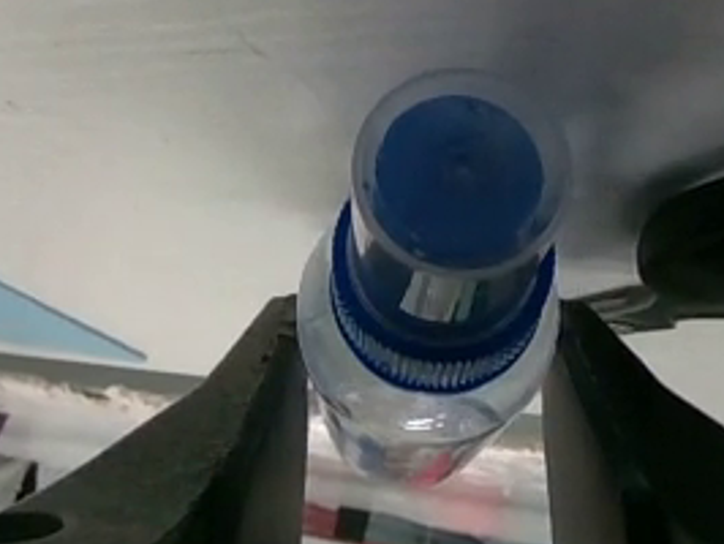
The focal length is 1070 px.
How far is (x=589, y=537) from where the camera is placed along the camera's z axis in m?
0.102

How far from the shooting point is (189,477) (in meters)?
0.089

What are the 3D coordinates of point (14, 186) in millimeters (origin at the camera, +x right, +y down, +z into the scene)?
(-54, -14, 170)

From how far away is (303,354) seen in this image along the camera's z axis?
13.3cm

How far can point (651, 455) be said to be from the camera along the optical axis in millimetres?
89

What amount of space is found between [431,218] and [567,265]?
0.218ft

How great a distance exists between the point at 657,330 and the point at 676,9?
0.308ft

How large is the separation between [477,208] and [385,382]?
0.094 ft

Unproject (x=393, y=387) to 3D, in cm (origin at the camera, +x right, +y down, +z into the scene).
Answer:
(0.3, 1.2, 11.6)

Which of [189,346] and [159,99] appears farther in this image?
[189,346]

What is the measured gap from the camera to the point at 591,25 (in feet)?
0.280

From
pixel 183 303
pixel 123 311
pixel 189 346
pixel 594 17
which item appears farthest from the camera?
pixel 189 346

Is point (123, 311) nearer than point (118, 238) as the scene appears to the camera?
No

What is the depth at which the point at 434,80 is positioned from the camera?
0.326 feet

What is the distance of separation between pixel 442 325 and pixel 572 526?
0.086ft

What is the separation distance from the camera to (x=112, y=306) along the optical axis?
26.0cm

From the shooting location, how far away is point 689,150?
106mm

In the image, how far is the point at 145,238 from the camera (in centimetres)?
18.6

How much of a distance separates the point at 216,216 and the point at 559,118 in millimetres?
73

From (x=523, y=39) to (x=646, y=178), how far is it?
0.033 meters

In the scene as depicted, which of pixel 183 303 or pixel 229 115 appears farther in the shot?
pixel 183 303

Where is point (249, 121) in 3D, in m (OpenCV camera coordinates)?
(-0.013, -0.017, 0.123)

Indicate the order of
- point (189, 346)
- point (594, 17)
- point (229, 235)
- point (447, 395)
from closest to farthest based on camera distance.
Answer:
point (594, 17)
point (447, 395)
point (229, 235)
point (189, 346)
